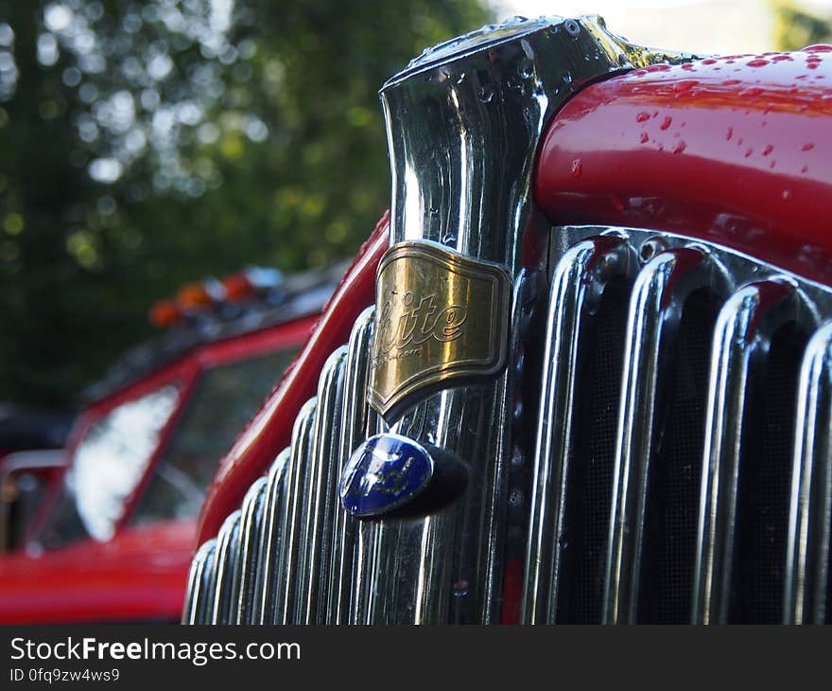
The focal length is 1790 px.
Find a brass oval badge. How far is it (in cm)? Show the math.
Location: (435, 322)
Endpoints: (386, 415), (469, 257)
Size in the image = sqrt((469 - 386)^2 + (415 - 257)^2) = 178 px
Actual size ≈ 10.1 cm
Depth = focal length * actual size / size in the image = 1790 * 10.1 / 178 = 101.6 cm
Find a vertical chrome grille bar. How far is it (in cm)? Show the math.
Location: (559, 412)
Endpoints: (530, 622), (590, 239)
Size in the image = sqrt((590 - 530)^2 + (622 - 239)^2) = 388 px
Actual size ≈ 21.7 cm
Depth = focal length * actual size / size in the image = 1790 * 21.7 / 388 = 100.1 cm
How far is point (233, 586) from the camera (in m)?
1.232
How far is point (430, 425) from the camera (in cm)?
101.3
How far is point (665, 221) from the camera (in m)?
0.996
